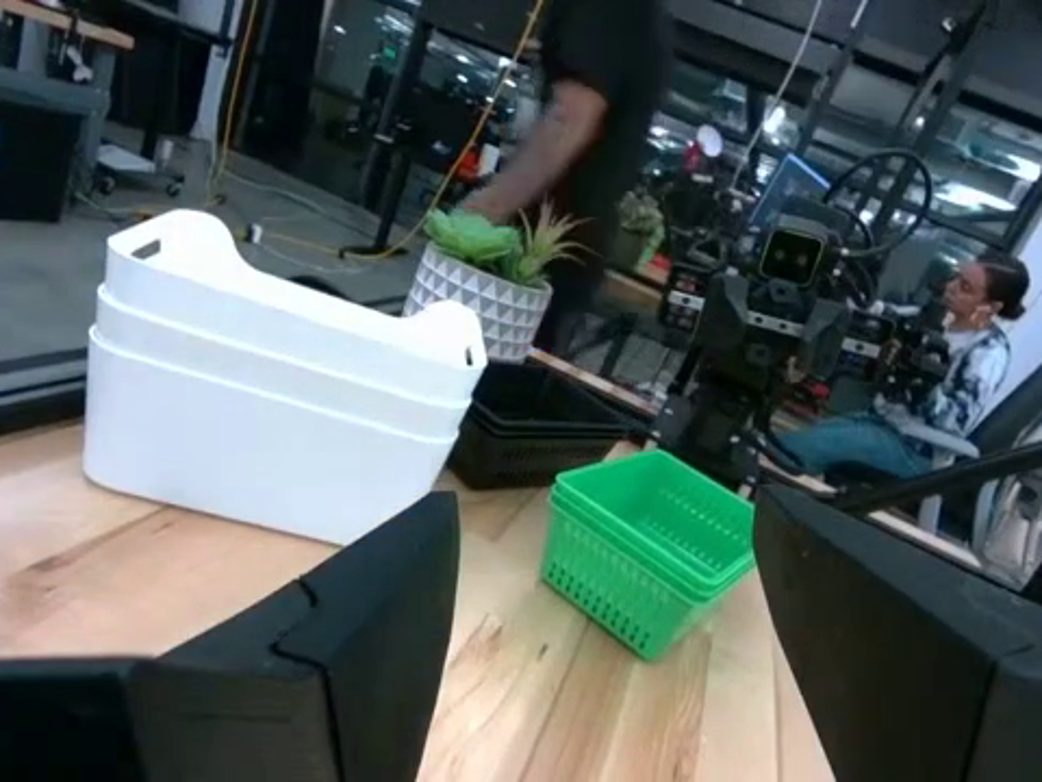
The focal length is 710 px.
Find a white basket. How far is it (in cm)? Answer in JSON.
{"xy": [179, 346], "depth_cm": 33.9}
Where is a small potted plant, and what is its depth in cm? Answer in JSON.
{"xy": [483, 263], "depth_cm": 66.7}
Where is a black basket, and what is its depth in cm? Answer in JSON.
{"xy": [541, 431], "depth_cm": 52.7}
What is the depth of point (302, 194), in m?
4.588
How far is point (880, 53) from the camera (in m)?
3.608
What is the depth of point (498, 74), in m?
3.664
